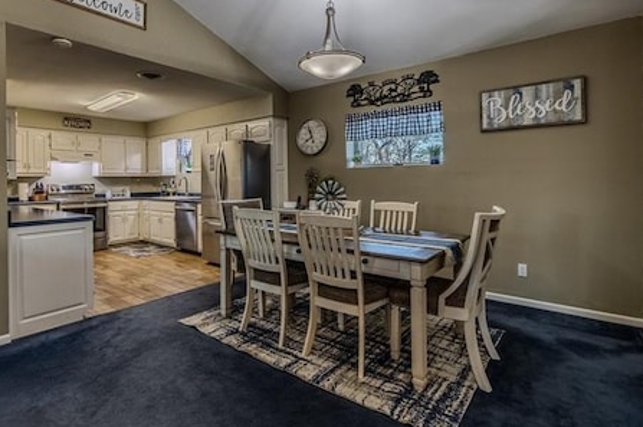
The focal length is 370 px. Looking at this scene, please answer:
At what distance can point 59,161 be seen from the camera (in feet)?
19.2

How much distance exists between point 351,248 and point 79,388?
1829mm

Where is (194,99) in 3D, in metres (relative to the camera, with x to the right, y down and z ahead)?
(-1.89, -1.69, 5.17)

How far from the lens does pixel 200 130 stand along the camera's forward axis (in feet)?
19.2

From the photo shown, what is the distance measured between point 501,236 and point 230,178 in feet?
10.4

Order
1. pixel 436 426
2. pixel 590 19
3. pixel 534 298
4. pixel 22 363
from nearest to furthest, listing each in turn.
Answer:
pixel 436 426 → pixel 22 363 → pixel 590 19 → pixel 534 298

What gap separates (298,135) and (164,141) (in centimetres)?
316

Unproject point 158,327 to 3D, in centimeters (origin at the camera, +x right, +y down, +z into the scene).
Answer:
(-137, 93, 307)

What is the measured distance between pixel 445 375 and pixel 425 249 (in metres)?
0.77

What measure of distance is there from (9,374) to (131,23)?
9.70 ft

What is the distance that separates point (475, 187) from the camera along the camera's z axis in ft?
12.8

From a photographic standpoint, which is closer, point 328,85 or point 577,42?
point 577,42

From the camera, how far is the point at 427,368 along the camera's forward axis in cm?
254

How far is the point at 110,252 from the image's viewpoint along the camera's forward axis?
5821 mm

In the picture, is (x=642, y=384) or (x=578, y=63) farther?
(x=578, y=63)

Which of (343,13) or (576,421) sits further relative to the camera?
(343,13)

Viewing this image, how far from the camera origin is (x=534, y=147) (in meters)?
3.57

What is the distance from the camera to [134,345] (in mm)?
2734

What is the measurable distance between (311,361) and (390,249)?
36.4 inches

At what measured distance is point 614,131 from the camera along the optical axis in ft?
10.7

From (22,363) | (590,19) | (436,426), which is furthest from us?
(590,19)

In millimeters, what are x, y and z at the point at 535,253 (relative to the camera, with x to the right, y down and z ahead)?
(1938, 339, 3686)

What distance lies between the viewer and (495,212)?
235 cm
